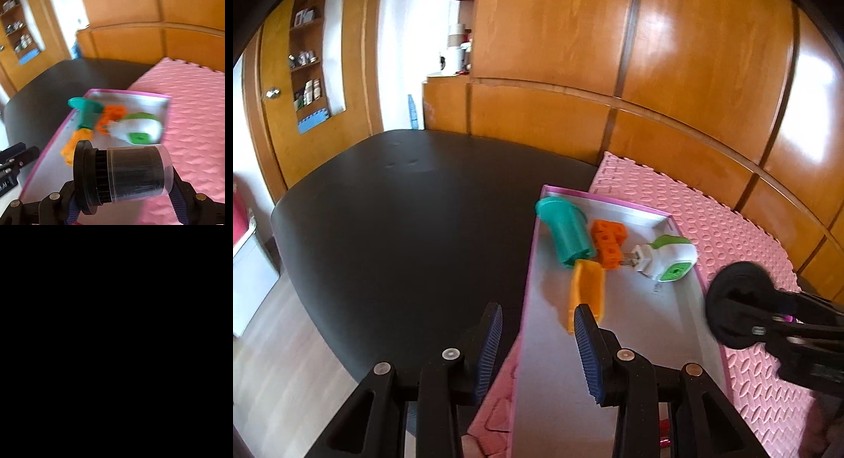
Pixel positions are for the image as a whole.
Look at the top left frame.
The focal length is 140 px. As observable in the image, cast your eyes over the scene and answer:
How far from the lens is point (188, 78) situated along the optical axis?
1.127 ft

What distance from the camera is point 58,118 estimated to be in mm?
405

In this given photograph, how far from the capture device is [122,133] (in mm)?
214

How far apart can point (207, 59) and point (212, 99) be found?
0.584ft

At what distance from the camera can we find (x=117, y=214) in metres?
0.159

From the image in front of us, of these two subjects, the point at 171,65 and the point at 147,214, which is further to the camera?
the point at 171,65

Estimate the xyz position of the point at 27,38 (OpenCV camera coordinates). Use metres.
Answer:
(-1.549, -1.364, 2.021)

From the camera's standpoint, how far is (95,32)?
2.055ft

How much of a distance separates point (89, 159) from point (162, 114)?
21.1 cm

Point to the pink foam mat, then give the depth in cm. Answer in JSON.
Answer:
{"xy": [223, 130], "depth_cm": 21.0}

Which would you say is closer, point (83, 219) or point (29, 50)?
point (83, 219)

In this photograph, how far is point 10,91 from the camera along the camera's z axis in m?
1.467

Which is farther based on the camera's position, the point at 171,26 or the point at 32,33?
the point at 32,33

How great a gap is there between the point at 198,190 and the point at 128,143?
13.8cm

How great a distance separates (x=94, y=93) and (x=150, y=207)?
10.50 inches

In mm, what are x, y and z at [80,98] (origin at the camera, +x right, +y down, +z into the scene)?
(-64, -27, 281)

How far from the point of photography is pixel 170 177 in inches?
3.26

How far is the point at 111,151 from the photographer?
0.097m
